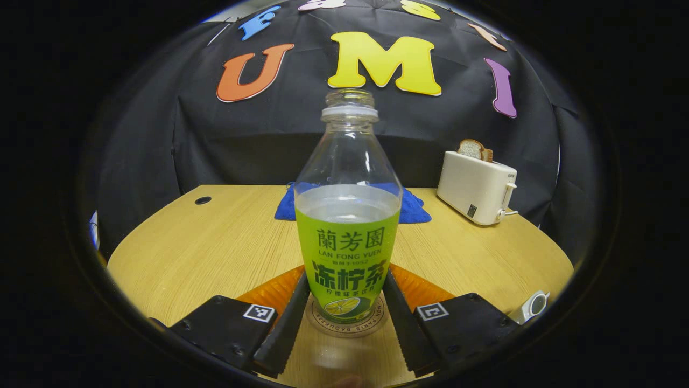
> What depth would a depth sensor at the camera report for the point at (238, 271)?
Roughly 16.9 cm.
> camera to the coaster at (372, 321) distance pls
Roughly 11.8 cm.
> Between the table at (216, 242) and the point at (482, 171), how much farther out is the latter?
Roughly 4.6 cm.
